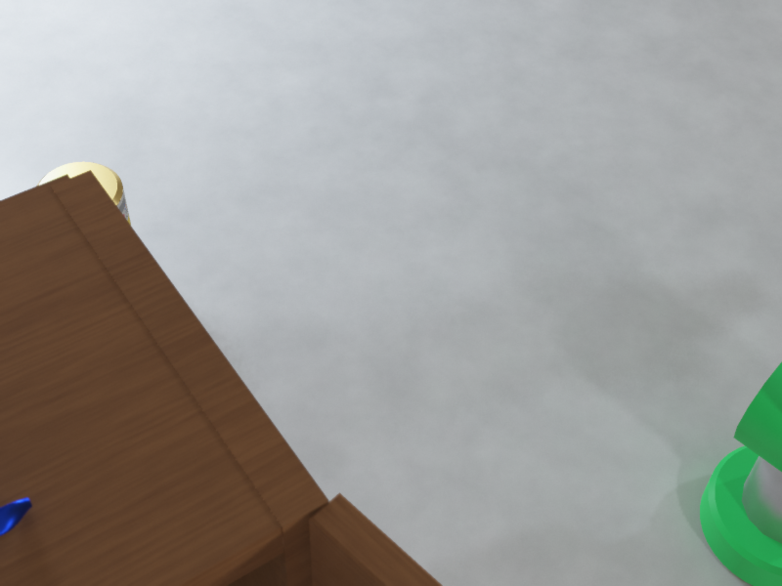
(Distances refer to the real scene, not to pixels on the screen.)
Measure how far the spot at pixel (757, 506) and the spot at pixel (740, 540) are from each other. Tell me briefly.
About 2.9 centimeters, straight-line.

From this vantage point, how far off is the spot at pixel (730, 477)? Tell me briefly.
Looks like 86.4 centimeters.

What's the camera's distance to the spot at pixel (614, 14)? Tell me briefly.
Somewhere near 130.1 centimeters.

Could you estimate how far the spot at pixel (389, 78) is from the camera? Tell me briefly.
About 121.4 centimeters from the camera.

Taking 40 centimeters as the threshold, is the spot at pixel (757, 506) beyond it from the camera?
yes

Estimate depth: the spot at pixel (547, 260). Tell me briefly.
Close to 105.0 centimeters.

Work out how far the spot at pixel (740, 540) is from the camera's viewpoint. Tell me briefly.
Roughly 82.9 centimeters from the viewpoint.

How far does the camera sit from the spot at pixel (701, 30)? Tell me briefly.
It's roughly 128.5 centimeters from the lens.

